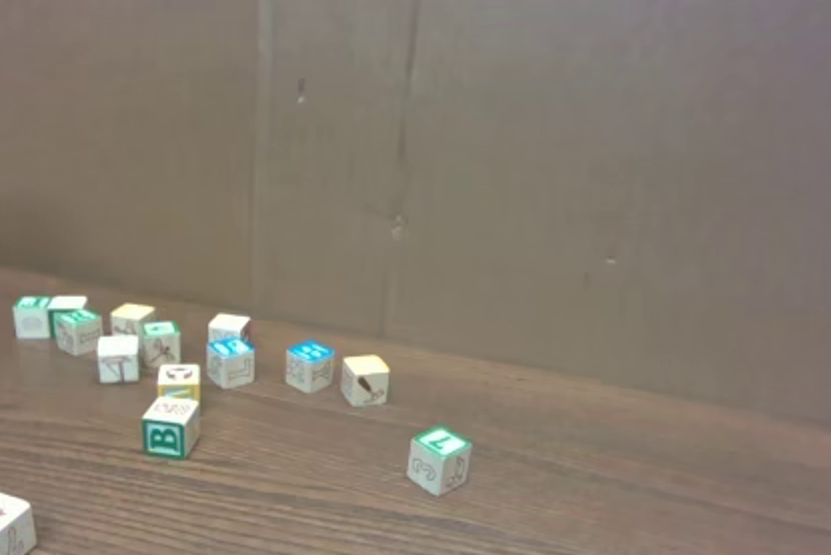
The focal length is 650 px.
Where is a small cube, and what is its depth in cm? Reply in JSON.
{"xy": [439, 449], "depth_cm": 42.0}
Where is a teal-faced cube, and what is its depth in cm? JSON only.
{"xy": [311, 357], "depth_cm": 53.4}
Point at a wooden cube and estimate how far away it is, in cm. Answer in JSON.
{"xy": [365, 369], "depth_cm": 52.0}
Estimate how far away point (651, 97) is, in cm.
50.3
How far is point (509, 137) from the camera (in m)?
0.549
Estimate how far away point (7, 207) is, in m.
0.782
